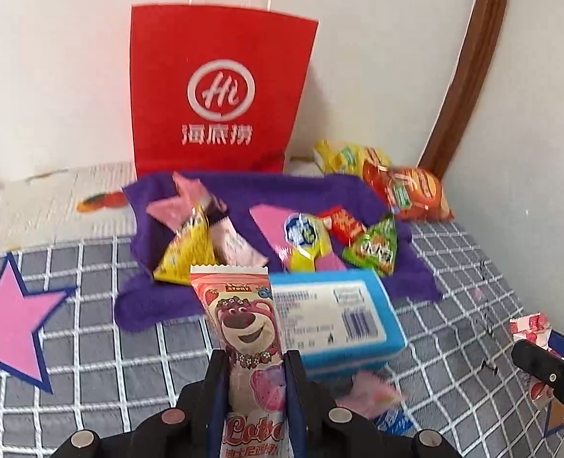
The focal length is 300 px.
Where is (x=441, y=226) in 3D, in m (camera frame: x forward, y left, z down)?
(0.528, -0.312, -0.017)

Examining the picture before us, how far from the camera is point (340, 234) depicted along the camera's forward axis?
0.40 metres

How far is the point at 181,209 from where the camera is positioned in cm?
31.8

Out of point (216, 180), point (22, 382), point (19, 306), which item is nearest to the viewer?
point (22, 382)

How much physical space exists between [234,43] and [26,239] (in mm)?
360

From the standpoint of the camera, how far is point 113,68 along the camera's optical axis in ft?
1.20

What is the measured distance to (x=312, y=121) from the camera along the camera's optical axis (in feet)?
1.87

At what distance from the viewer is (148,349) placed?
23.2cm

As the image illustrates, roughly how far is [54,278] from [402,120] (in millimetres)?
730

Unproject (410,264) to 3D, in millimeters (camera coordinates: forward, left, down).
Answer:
(364, -168, 40)

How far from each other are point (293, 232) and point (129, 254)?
0.18 metres

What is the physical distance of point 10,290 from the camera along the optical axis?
227mm

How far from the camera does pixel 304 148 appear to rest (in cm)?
60.4

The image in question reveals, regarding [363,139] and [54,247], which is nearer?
[54,247]

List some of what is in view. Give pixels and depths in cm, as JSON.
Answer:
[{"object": "long pink bear-print snack bar", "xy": [247, 335], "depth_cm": 10.5}, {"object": "blue tissue pack", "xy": [337, 320], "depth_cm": 23.5}, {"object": "grey checked bedspread", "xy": [99, 374], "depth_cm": 20.0}, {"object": "red paper bag", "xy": [220, 91], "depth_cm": 34.7}, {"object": "pink packet", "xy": [371, 390], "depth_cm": 22.0}, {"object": "purple cloth", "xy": [278, 188], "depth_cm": 44.2}]

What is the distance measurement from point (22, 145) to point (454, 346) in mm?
722

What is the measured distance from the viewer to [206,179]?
40.4 cm

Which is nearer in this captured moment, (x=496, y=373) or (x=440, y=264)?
(x=496, y=373)
